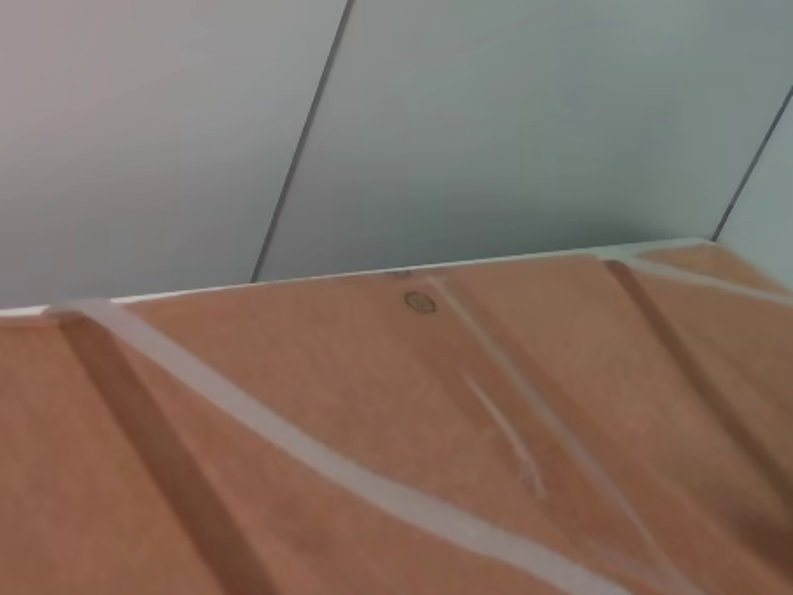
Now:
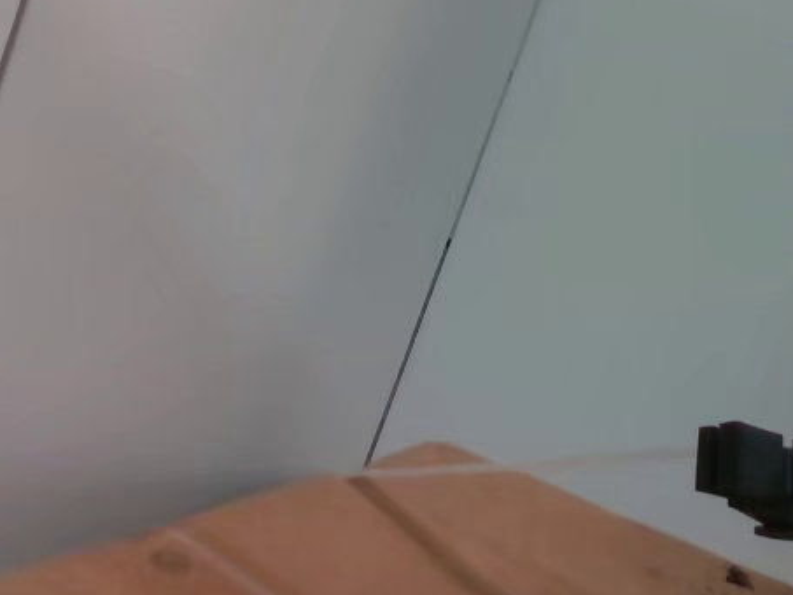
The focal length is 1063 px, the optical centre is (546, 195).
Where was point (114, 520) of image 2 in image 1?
[493, 234]
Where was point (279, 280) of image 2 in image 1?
[664, 21]
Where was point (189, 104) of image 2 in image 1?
out of view
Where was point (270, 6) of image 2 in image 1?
out of view
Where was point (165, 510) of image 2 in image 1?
[537, 232]
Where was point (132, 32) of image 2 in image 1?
out of view
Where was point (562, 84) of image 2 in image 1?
out of view
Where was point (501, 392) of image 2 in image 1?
out of view
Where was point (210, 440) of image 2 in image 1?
[583, 173]
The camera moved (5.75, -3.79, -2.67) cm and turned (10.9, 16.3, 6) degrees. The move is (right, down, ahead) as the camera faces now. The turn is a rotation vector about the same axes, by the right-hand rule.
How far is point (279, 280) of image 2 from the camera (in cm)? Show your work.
Match in image 1: (664, 21)
Lens distortion: small
With the camera's turn undone = (664, 21) rotated by (-10.9, -16.3, -6) degrees = (351, 230)
Shift in x = 351 - 279 = 72 px
Pixels from centre = 351 - 546 = -195 px
Depth = (focal length * move right - pixels from centre * move ahead) / shift = (1063 * 5.75 - (-195) * (-2.67)) / 72 = (6112.25 - 520.65) / 72 = 5591.6 / 72 = 77.7 cm
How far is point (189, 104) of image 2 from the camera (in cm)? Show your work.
Match in image 1: out of view, so can't triangulate
Depth ≈ 70.1 cm
